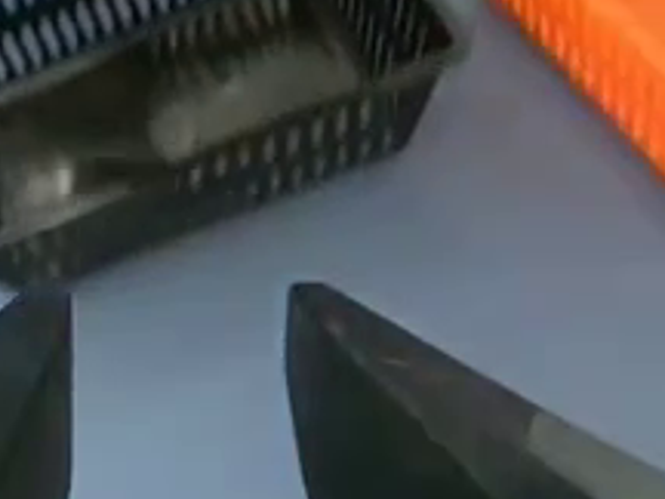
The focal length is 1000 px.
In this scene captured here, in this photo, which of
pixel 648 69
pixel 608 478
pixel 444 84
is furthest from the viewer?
pixel 444 84

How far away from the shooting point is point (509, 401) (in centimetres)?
8.2

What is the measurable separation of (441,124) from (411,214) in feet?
0.11

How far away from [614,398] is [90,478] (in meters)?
0.14

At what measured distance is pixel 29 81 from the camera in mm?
340

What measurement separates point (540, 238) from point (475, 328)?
3.3cm

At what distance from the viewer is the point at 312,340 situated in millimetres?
97

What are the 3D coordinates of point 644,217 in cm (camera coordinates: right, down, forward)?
(8.2, -1.0, 29.9)

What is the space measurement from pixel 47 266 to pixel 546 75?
16.3cm

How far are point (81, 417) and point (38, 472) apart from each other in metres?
0.21

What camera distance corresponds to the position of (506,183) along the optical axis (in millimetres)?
307

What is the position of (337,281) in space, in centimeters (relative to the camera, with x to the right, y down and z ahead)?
(0.0, 0.9, 29.7)

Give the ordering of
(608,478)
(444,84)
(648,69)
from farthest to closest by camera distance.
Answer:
1. (444,84)
2. (648,69)
3. (608,478)

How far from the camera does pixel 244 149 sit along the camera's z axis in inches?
10.67

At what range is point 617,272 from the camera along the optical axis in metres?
0.29

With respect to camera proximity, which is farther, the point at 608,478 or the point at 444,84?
the point at 444,84

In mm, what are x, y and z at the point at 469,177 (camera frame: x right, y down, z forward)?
(38, -22, 310)

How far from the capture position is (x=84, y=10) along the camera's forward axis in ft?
1.10

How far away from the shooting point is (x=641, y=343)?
28.2 centimetres

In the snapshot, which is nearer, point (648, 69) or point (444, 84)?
point (648, 69)

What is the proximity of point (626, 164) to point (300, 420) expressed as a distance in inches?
8.84

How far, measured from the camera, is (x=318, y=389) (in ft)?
0.32

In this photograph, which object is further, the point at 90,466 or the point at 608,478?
the point at 90,466
